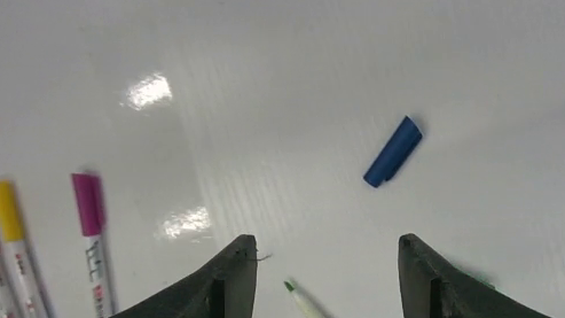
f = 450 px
> hand lined up w/ the blue pen cap @ (406, 138) to within 4.3 centimetres?
nope
> What's the straight-line gap from fingertip to the yellow-capped pen @ (0, 189) in cm? Leave out the unit.
27.6
> Looking down the gripper's axis, how far ahead of the tips is the blue pen cap @ (406, 138) in cm? Leave out the unit.
9.5
